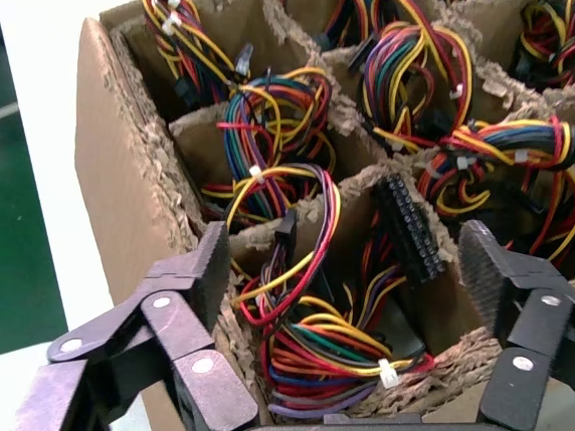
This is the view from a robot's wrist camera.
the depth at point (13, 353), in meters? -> Maybe 0.858 meters.
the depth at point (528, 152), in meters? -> Maybe 0.179 meters.
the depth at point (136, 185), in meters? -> Maybe 0.199 meters.
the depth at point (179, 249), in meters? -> Maybe 0.173 meters.
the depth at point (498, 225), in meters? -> Maybe 0.233 meters.
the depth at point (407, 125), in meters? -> Maybe 0.214 meters.
